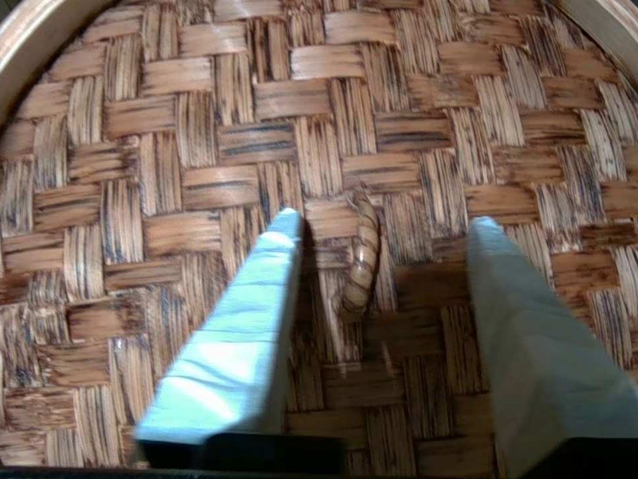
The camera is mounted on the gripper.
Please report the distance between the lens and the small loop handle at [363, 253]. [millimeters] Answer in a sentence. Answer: The depth of the small loop handle at [363, 253] is 133 mm.
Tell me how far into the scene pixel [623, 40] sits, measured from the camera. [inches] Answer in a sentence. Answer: The distance between the lens and pixel [623, 40] is 5.9 in.
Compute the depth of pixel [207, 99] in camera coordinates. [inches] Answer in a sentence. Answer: Pixel [207, 99] lies at roughly 5.8 in from the camera.
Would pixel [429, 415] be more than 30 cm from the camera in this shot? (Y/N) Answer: N
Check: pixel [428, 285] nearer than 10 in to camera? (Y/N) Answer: Y
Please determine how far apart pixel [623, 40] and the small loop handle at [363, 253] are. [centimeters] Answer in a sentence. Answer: The real-world distance between pixel [623, 40] and the small loop handle at [363, 253] is approximately 12.4 cm.
